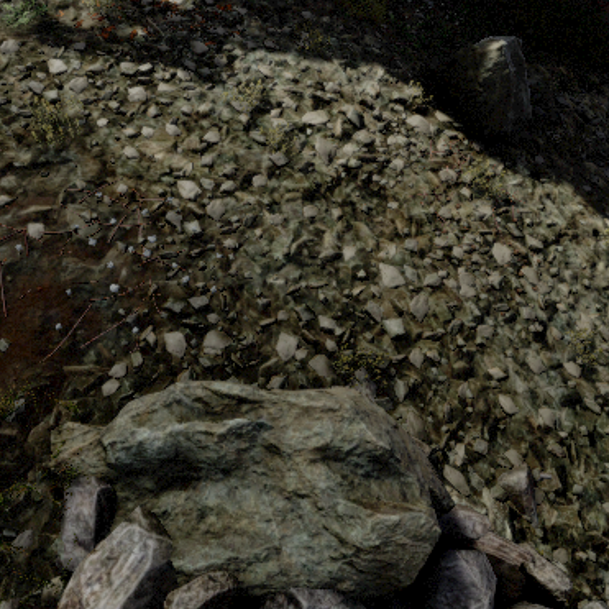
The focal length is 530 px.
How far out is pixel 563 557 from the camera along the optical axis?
389 centimetres

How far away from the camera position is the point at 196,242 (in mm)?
4116

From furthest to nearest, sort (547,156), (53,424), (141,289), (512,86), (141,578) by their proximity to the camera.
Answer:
1. (547,156)
2. (512,86)
3. (141,289)
4. (53,424)
5. (141,578)

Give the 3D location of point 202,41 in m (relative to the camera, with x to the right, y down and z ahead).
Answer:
(-1.05, -2.71, 5.06)

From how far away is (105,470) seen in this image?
10.4 feet

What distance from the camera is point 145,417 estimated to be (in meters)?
3.07

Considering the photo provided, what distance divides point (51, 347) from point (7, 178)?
146 centimetres

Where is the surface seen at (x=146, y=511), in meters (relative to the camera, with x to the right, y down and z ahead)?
(-0.87, 1.10, 3.06)

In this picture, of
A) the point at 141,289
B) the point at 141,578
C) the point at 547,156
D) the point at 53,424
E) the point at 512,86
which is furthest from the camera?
the point at 547,156

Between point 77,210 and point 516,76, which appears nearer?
point 77,210

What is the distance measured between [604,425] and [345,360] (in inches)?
90.2

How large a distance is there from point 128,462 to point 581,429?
11.2ft

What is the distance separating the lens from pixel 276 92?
5.03 meters

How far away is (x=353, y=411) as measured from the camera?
2862mm

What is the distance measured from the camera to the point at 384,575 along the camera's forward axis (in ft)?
9.40

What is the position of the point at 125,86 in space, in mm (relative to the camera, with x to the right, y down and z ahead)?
(-1657, -2026, 4598)

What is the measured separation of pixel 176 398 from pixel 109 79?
3.21 metres

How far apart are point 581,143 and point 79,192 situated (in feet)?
18.0

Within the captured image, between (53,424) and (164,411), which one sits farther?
(53,424)

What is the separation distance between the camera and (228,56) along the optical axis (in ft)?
16.7

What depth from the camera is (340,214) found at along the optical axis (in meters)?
4.58

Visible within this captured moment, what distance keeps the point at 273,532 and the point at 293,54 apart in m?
4.55
